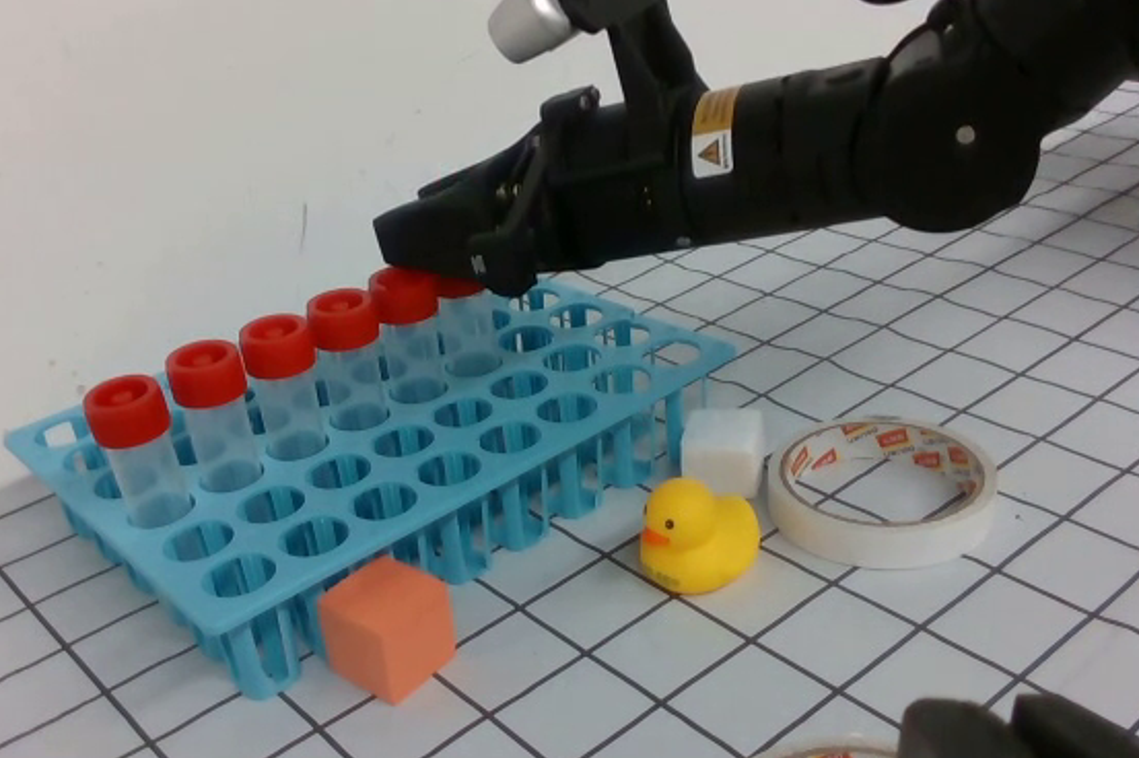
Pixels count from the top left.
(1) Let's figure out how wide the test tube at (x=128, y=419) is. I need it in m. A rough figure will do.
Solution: 0.02 meters
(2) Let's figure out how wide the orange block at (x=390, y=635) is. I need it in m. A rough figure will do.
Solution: 0.05 meters
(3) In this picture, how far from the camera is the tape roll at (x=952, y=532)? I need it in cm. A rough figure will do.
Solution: 49 centimeters
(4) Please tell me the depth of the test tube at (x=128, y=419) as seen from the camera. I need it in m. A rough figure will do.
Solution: 0.45 meters
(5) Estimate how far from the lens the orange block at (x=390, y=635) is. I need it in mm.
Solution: 437 millimeters
